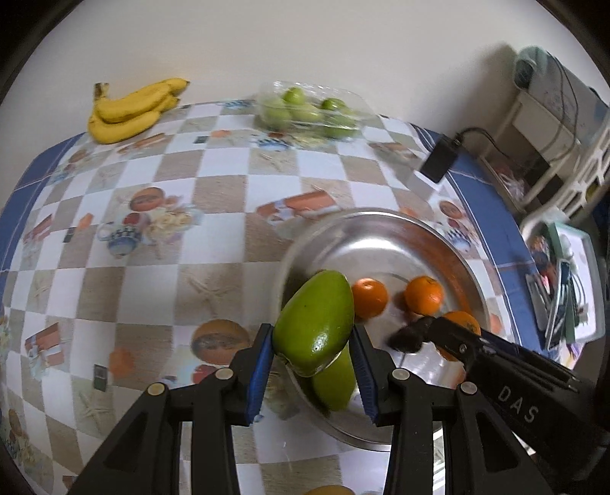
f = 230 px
Between the green mango and the table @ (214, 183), what's closest to the camera?
the green mango
Would you mind estimating how wide the green mango is, in millimetres?
35 millimetres
camera to the steel bowl distance pls
(in millimetres)
246 millimetres
Distance of the green mango @ (313, 322) relative to the table, in millimetres?
235 millimetres
